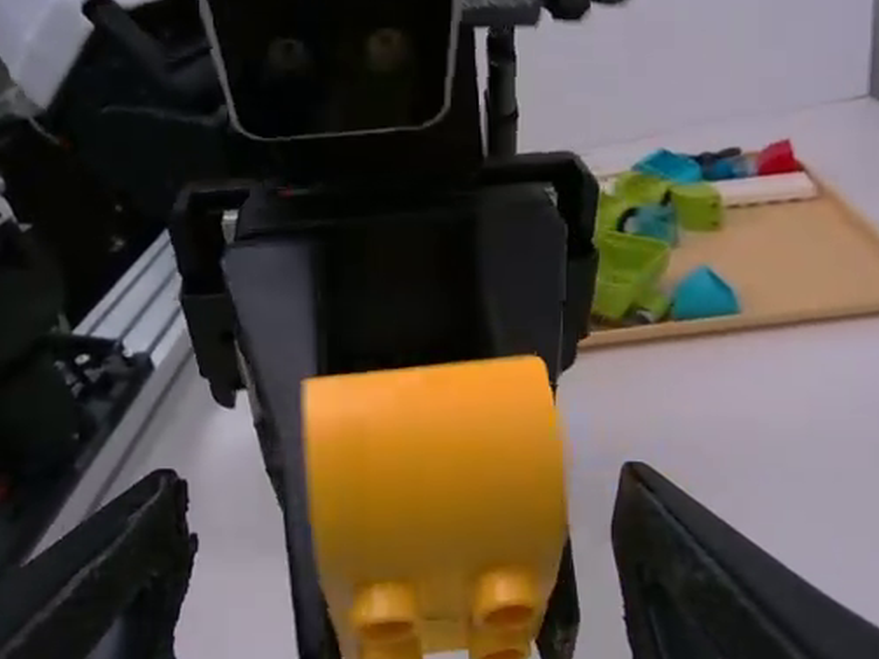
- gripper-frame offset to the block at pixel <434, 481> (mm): 4 right; 12 up; 8 back
